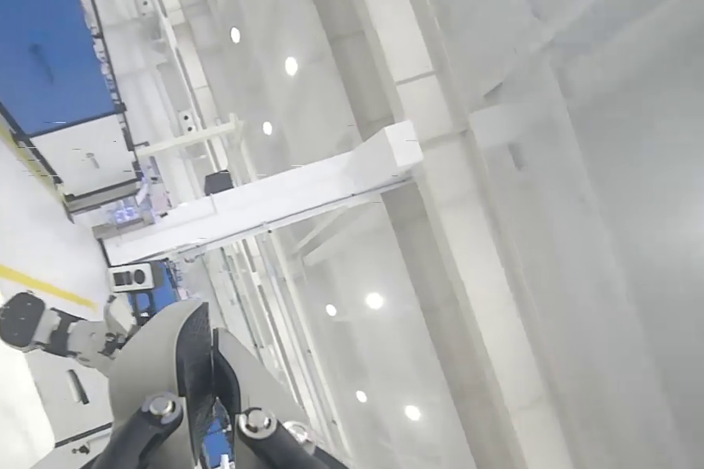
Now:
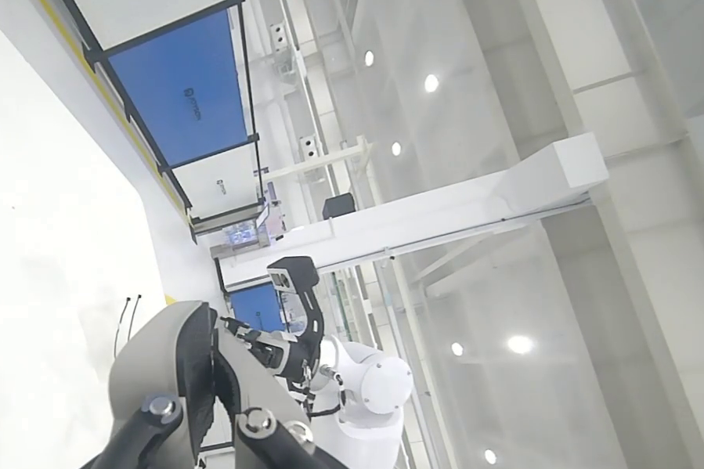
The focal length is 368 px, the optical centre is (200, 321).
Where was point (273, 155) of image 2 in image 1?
[151, 128]
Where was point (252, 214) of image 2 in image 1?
[131, 191]
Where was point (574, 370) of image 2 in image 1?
[413, 317]
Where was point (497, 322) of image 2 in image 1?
[358, 284]
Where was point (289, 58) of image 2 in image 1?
[157, 25]
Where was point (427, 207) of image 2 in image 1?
[290, 181]
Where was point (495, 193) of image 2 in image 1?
[345, 171]
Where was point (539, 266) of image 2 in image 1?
[382, 231]
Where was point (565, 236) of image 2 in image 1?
[399, 204]
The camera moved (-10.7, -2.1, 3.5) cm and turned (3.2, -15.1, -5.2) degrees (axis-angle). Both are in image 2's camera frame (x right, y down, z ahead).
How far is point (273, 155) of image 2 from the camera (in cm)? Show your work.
Match in image 1: (151, 128)
Lens distortion: small
Corrected for the turn = (151, 128) rotated by (-3.2, 15.1, 5.2) degrees = (265, 153)
Parallax in x = 265 − 273 = -8 px, too small to triangulate
Estimated depth ≈ 421.5 cm
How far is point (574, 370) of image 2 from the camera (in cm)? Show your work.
Match in image 1: (413, 317)
Lens distortion: too large to triangulate
Estimated depth ≈ 246.1 cm
